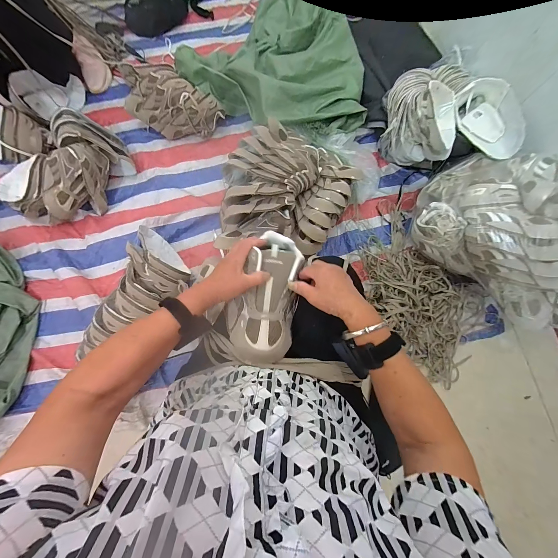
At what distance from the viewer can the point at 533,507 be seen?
0.774m

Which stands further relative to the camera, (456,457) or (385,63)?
(385,63)

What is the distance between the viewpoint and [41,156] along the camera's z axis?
80.4 centimetres

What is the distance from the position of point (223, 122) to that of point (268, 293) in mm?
922

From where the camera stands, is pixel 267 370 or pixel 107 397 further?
pixel 267 370

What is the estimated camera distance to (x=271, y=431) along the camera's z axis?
24.2 centimetres

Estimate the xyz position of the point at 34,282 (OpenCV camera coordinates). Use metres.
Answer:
(-0.846, 0.013, 0.847)

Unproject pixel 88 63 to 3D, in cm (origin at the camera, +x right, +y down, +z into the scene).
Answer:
(-77.8, -88.1, 100.0)

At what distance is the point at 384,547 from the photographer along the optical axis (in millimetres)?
187

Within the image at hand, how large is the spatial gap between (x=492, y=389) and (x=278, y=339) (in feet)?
2.913

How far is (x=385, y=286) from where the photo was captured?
32.86 inches

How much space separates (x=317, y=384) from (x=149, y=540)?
0.953 feet

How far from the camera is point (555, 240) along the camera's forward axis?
0.601m

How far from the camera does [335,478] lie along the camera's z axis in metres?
0.221

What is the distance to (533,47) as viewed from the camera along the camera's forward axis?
2.626 ft

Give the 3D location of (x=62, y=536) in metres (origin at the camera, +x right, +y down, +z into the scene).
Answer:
(-0.136, 0.161, 0.153)

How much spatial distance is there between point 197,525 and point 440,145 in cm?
94.2

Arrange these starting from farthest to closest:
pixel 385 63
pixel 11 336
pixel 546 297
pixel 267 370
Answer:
pixel 385 63 > pixel 11 336 > pixel 546 297 > pixel 267 370

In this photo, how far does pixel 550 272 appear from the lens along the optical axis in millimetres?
623

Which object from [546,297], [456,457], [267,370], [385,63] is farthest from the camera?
[385,63]

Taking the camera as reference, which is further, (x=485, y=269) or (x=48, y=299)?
(x=48, y=299)

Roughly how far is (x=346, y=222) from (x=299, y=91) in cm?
50.4

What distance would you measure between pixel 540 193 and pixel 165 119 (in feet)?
3.899
